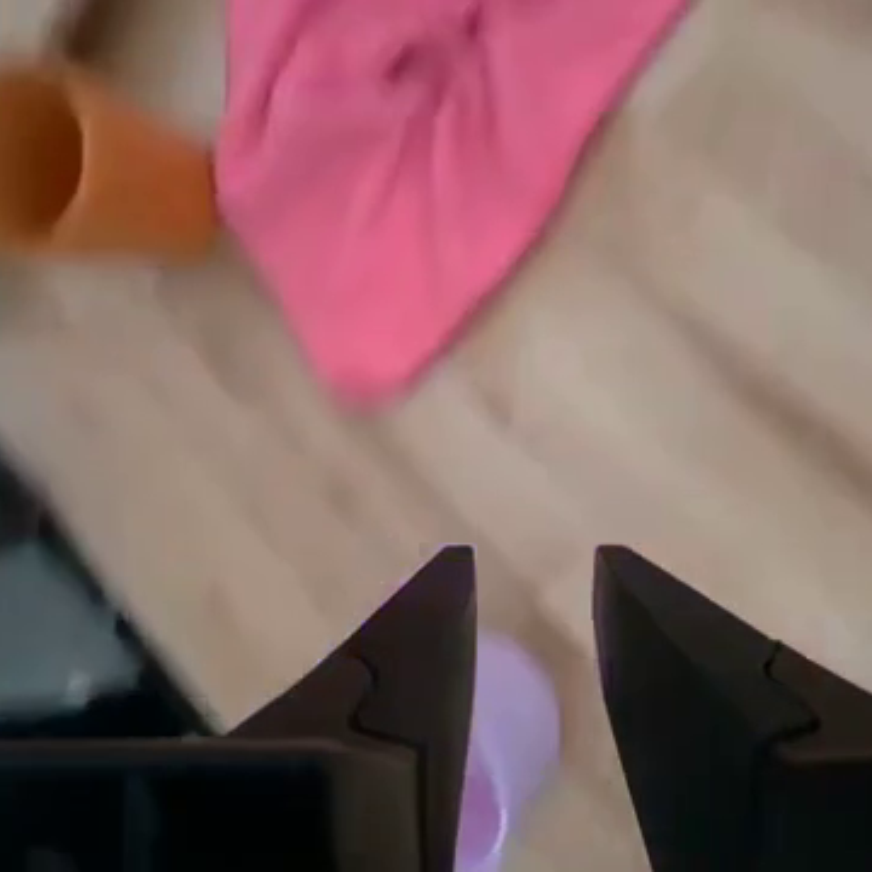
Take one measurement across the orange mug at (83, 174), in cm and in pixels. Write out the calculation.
Real size ≈ 7.6 cm
Edges: (81, 252), (87, 75)
Apparent size = √((87 - 81)² + (252 - 75)²) = 177 px
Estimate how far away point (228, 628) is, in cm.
43.0
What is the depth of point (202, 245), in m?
0.41
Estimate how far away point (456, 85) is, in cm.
34.7
